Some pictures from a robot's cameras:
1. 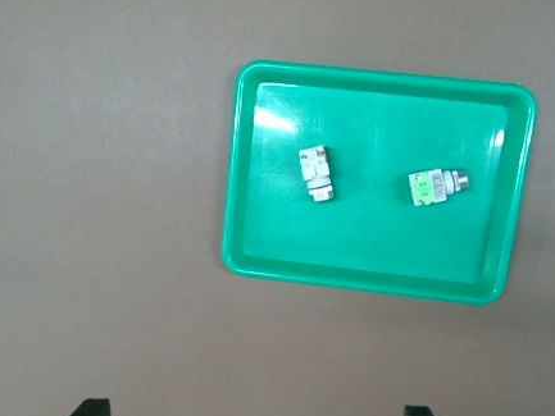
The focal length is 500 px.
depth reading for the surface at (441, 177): 56 cm
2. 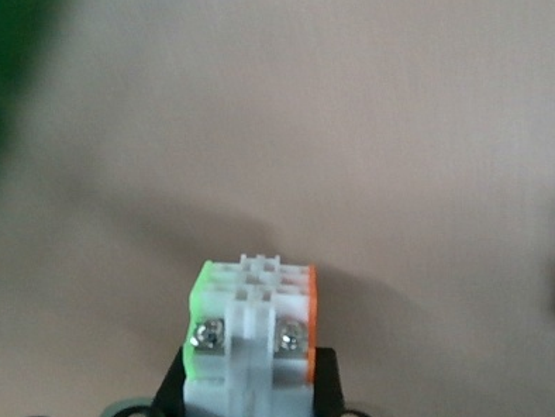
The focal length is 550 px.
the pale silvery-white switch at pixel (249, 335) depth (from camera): 12 cm
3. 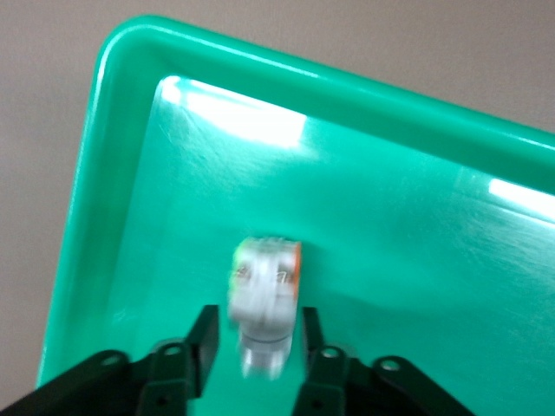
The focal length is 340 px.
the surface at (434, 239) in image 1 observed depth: 60 cm
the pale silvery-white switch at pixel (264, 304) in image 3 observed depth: 16 cm
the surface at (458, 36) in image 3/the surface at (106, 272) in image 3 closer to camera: The surface at (458, 36) in image 3
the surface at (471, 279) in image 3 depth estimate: 17 cm
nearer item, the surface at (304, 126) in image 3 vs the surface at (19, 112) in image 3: The surface at (304, 126) in image 3
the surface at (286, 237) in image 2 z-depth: 18 cm
